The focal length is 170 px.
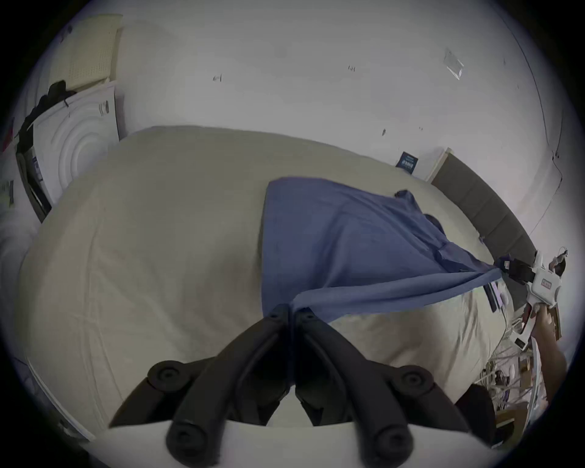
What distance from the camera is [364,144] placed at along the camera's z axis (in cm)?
91.0

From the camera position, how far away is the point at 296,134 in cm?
84.1

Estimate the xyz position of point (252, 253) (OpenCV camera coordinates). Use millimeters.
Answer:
(-64, 30, 268)

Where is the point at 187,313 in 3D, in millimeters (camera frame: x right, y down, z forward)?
(-135, 101, 180)

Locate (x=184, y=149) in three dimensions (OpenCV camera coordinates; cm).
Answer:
(-37.5, -29.7, 47.6)

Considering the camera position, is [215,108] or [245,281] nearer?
[245,281]

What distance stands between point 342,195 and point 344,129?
0.680 m

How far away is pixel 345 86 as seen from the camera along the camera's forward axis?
64.7 cm

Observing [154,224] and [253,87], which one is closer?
[154,224]

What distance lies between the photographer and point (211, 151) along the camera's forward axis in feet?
1.622

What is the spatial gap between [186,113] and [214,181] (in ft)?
2.288

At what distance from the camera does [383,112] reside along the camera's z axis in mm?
750

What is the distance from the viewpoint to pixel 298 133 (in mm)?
838

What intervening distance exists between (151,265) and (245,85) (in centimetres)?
87.7

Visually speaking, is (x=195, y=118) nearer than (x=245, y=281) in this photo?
No

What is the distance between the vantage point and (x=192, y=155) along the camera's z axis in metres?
0.452

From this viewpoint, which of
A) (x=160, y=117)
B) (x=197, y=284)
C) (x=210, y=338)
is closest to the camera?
(x=210, y=338)

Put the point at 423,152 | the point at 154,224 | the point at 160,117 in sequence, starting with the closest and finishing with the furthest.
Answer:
the point at 154,224 < the point at 160,117 < the point at 423,152

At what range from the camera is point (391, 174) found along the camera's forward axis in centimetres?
79.5

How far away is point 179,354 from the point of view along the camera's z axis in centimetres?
14.2

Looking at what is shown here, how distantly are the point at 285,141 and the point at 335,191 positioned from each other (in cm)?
46.4

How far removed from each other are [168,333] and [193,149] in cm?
55.9

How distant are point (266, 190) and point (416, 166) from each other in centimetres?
126.5
